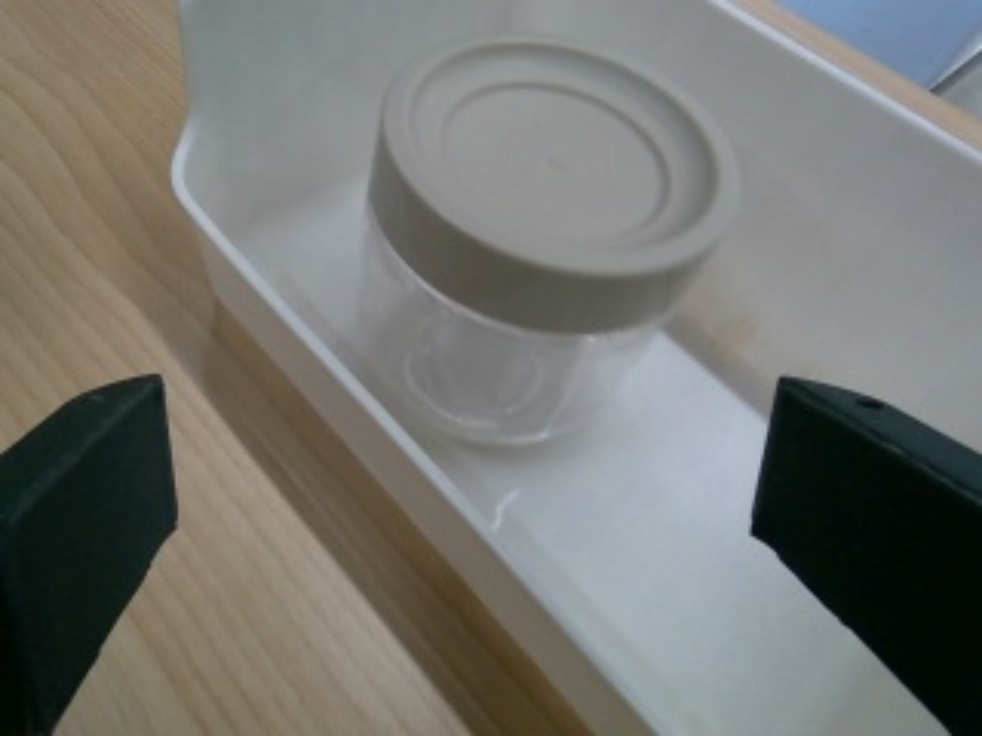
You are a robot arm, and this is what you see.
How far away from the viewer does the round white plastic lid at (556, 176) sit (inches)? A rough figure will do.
6 inches
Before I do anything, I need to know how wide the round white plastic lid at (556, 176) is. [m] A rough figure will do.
0.07 meters
